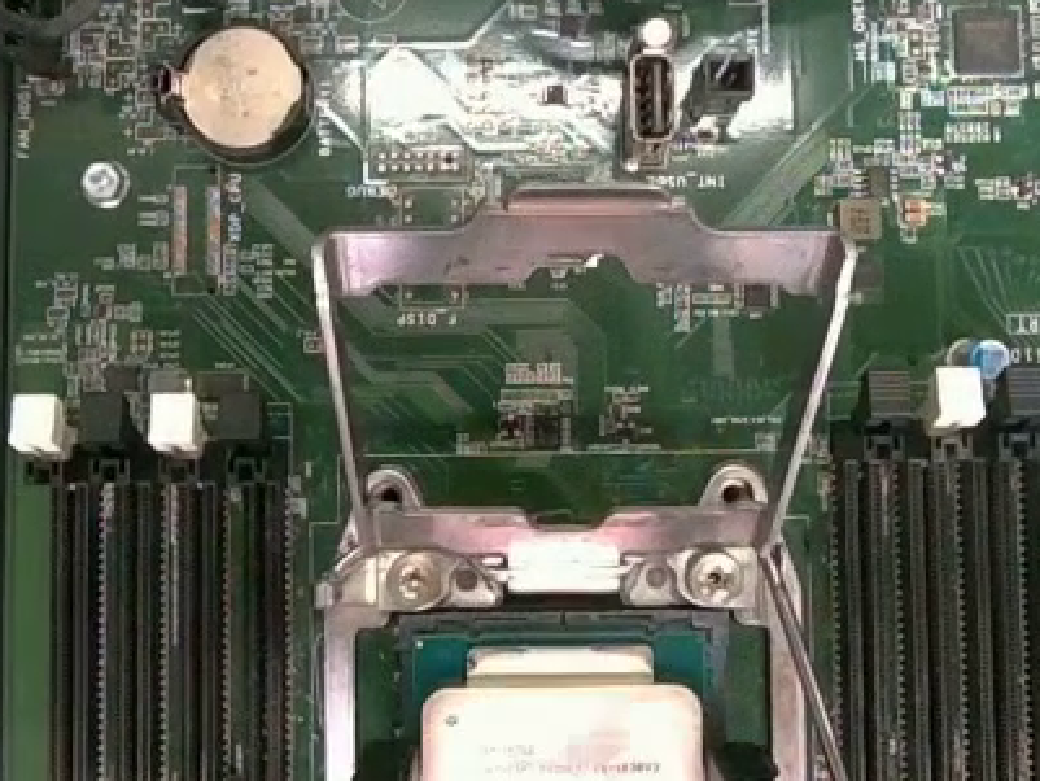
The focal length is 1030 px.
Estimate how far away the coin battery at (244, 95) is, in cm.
16.6
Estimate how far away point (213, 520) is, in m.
0.162
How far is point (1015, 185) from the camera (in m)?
0.168
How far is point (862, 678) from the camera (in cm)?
16.1
